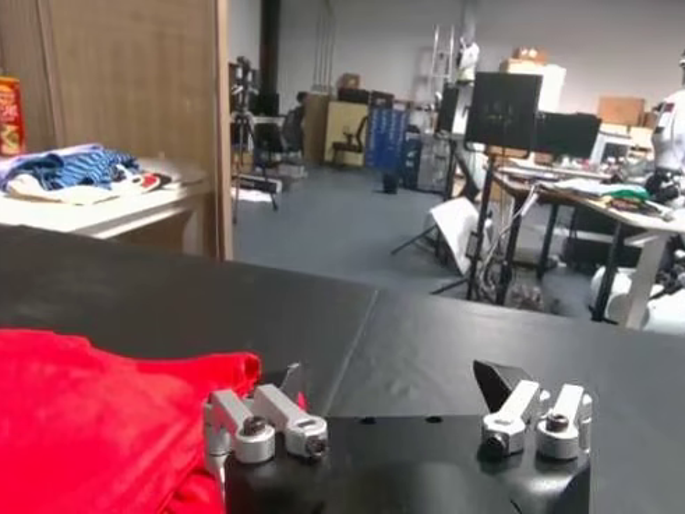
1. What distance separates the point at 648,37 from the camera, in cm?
616.3 cm
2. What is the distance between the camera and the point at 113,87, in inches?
57.2 in
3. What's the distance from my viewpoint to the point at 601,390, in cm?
42.3 cm
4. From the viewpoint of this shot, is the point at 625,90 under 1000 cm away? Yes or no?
yes
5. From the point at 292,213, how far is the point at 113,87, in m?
3.053 m
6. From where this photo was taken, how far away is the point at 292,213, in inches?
177.0 in
